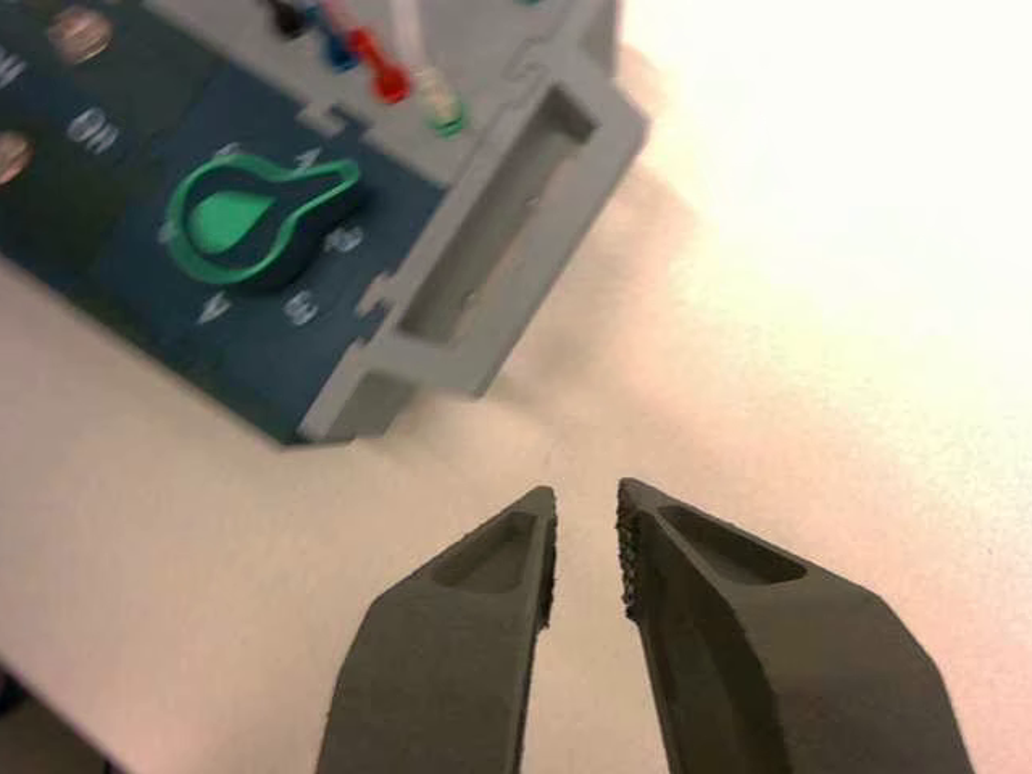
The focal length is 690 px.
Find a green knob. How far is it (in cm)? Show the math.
Location: (253, 213)
Endpoints: (168, 218), (335, 224)
Size in pixels = √((335 - 168)² + (224 - 218)²) = 167 px
Real size ≈ 5.3 cm
Distance from the camera = focal length · real size / size in pixels = 690 · 5.3 / 167 = 21.9 cm
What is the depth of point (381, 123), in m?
0.244
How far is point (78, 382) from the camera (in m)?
0.336
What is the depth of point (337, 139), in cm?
24.5
